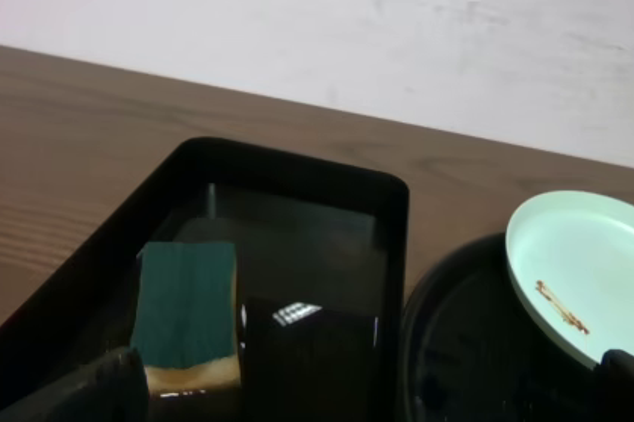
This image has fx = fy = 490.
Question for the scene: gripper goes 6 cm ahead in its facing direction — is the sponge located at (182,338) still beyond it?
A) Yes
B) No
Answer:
A
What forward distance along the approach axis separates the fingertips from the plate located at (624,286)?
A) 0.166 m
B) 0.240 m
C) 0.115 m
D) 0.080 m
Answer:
B
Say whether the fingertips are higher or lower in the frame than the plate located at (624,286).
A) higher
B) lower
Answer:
B
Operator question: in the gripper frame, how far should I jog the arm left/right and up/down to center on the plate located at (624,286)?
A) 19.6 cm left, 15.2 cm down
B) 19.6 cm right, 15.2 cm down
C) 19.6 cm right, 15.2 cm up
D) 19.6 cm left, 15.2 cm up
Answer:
B
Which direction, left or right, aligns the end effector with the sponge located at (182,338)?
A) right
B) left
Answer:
B
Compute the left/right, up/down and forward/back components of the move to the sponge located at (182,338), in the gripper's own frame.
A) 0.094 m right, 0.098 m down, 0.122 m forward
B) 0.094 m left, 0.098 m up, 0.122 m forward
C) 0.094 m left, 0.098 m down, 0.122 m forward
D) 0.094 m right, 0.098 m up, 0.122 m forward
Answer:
C
